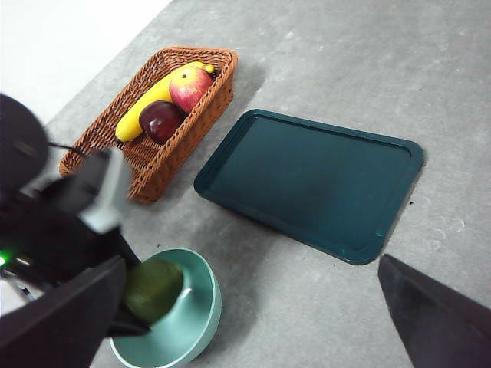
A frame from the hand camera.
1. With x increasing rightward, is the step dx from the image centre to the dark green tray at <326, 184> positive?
yes
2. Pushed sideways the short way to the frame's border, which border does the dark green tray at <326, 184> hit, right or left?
right
